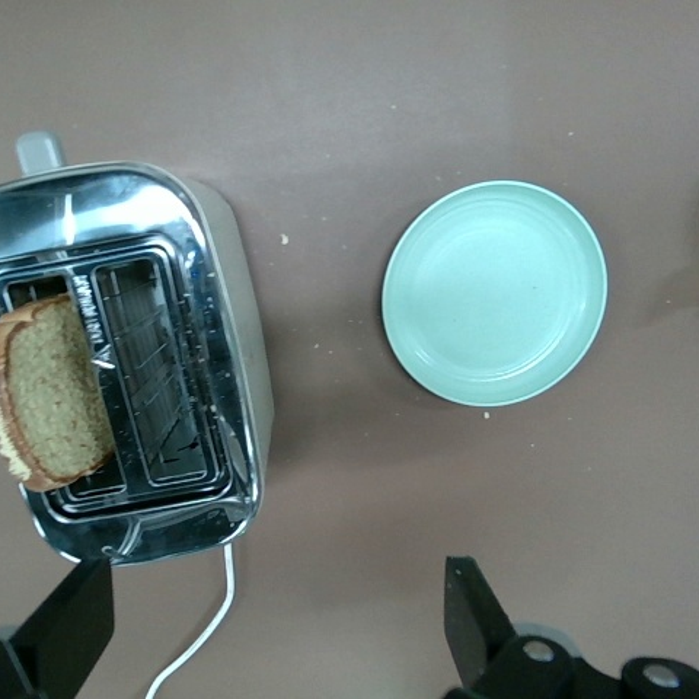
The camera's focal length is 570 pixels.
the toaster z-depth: 31.6 cm
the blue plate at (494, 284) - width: 19.9 cm
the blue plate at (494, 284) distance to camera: 50.9 cm
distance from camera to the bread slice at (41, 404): 31.0 cm
